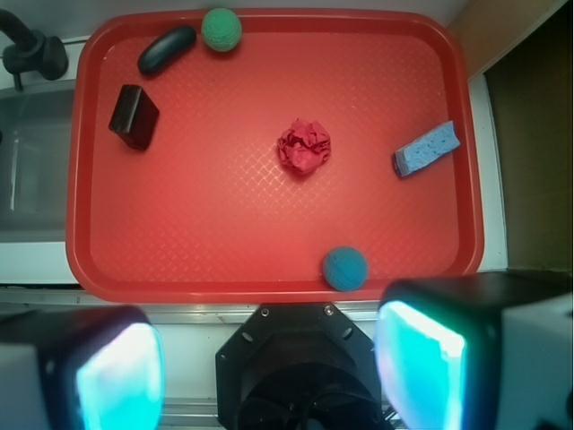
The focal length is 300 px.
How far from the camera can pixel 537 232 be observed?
0.27 m

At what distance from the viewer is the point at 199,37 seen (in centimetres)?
31.0

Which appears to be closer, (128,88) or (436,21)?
(128,88)

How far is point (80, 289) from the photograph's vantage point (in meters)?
0.29

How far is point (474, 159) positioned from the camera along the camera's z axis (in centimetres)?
29.3

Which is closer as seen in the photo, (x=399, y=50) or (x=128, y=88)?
(x=128, y=88)

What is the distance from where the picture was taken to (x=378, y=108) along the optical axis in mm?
308

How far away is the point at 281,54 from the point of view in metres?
0.31

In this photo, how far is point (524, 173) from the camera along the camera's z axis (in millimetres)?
280

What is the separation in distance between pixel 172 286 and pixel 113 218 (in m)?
0.09

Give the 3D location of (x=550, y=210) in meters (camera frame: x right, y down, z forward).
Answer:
(0.257, -0.009, 0.251)

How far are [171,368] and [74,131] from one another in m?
0.26

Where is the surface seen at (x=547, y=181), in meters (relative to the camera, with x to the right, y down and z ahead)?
(0.257, -0.035, 0.253)

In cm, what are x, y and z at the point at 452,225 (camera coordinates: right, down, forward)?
(18.7, 0.6, 30.0)

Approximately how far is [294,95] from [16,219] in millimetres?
326

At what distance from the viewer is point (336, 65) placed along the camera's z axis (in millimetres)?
312

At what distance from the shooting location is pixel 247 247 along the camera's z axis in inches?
11.55

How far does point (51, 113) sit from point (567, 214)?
0.52 meters

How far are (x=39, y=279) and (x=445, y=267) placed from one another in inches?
16.58

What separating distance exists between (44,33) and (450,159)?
1.533ft
